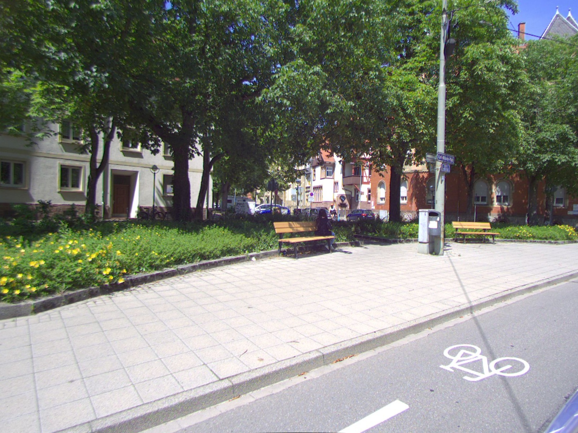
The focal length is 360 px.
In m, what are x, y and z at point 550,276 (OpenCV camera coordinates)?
(5.97, 1.31, 7.98)

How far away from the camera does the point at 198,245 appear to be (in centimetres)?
728

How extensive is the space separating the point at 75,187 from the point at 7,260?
22.4 meters

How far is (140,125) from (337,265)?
8.39m

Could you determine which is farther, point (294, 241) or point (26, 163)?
point (26, 163)

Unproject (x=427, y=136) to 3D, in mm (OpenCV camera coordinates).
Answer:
(5531, -3069, 14077)

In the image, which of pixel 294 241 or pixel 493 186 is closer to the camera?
pixel 294 241

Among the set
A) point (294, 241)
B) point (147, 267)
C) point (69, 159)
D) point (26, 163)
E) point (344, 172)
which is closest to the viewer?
point (147, 267)

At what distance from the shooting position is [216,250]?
7.56m

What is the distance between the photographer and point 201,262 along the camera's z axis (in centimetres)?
691

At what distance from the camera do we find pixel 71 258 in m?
5.14

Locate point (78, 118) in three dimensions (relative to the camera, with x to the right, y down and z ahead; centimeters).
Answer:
(-686, -309, 1196)

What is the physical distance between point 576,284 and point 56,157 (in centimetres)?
2630

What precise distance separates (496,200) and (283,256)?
109 ft

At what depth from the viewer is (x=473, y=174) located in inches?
1254

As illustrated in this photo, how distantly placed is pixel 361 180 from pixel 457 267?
39.0 m

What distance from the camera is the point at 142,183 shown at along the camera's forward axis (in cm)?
2690

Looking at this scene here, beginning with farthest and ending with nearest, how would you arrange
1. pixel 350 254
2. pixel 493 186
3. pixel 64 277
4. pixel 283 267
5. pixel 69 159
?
pixel 493 186 → pixel 69 159 → pixel 350 254 → pixel 283 267 → pixel 64 277

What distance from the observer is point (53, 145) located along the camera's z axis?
898 inches

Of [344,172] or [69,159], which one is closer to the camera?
[69,159]

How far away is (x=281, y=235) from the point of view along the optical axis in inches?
378

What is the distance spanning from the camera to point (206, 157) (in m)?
29.7

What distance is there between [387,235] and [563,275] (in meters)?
6.72
